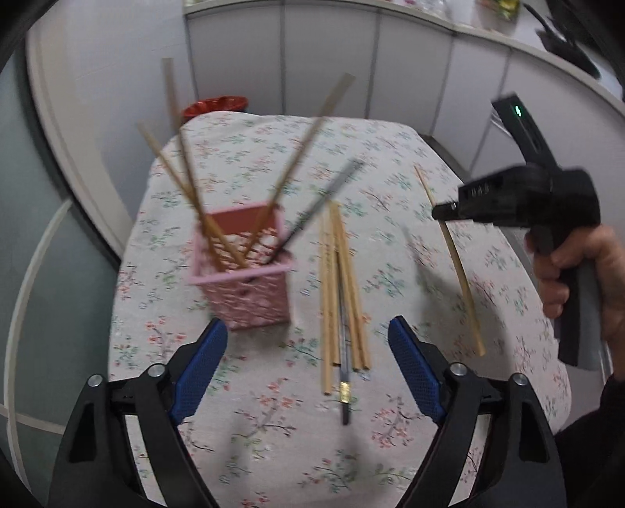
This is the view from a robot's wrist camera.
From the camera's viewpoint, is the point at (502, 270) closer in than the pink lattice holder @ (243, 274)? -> nope
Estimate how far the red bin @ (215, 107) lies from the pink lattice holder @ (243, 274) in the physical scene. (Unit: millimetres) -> approx. 949 mm
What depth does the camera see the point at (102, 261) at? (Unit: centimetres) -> approx. 25.6 cm
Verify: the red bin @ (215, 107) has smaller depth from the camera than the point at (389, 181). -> nope
